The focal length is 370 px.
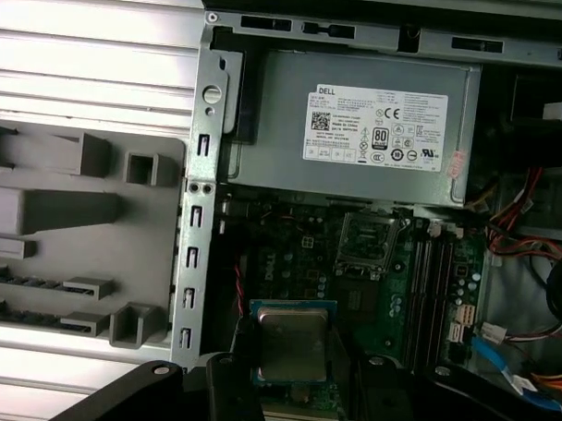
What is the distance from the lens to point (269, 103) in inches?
8.12

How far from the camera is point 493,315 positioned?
1.197ft

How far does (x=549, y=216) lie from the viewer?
350 mm

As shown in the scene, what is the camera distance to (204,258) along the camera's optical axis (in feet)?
0.635

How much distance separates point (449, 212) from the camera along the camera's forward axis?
13.47 inches

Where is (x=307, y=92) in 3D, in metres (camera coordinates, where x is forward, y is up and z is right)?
(0.206, 0.066, 0.015)

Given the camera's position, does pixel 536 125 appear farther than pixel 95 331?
No

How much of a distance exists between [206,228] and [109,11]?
11.79 inches

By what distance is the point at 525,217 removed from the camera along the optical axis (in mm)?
349

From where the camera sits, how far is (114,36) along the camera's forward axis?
0.365 metres

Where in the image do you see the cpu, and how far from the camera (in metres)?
(294,345), 0.156 metres

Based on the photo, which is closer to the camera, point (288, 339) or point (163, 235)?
point (288, 339)

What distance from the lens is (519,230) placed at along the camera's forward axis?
1.038 ft

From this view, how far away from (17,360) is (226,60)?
1.278 ft

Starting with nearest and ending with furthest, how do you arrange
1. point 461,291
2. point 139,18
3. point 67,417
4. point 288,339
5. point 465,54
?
point 67,417 < point 288,339 < point 465,54 < point 461,291 < point 139,18

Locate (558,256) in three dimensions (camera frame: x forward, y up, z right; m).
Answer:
(0.321, -0.040, 0.246)

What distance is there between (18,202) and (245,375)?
0.660ft

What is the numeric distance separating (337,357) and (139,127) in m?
0.314
